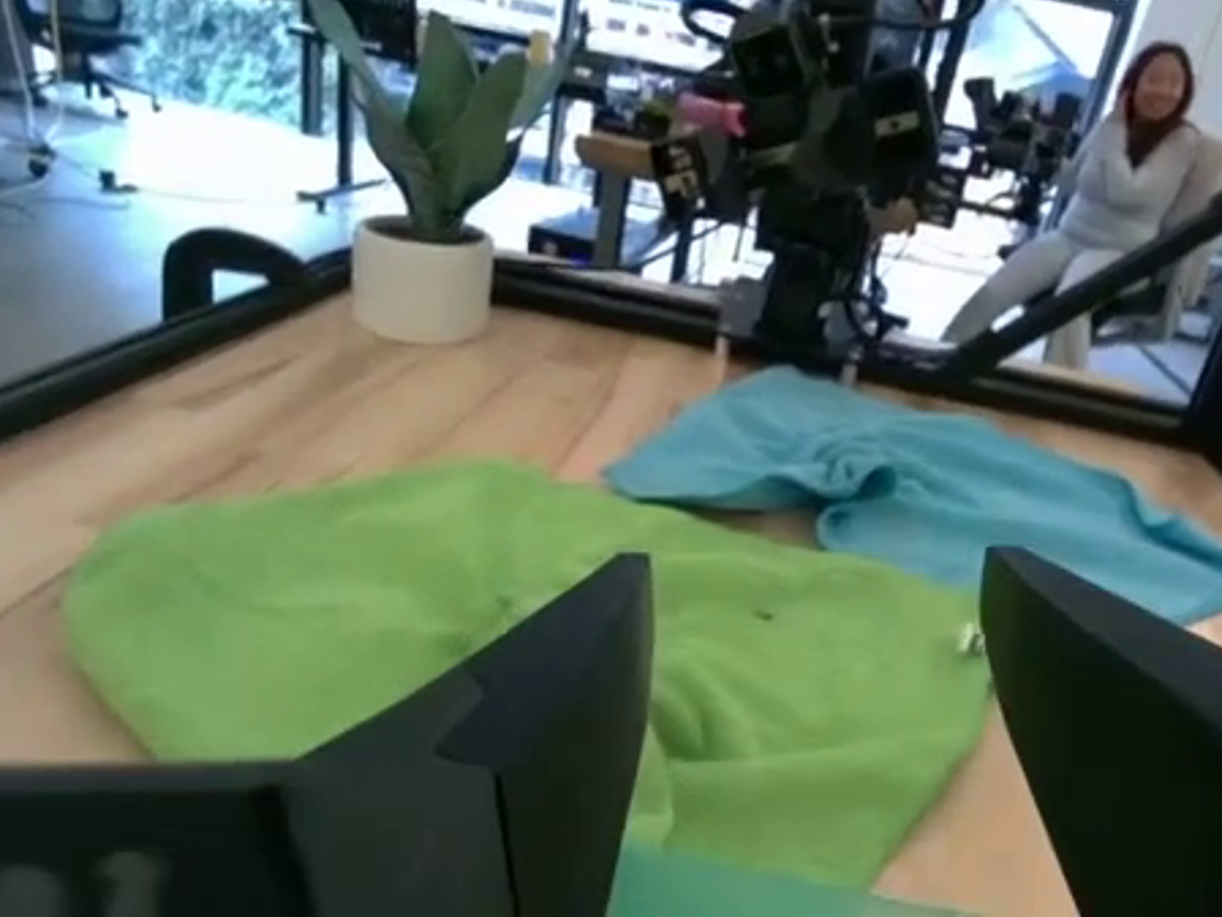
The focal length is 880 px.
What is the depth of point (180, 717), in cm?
28.5
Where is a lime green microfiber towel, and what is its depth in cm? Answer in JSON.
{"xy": [268, 613], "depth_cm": 33.9}
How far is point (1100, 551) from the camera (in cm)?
53.0
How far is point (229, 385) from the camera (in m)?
0.506
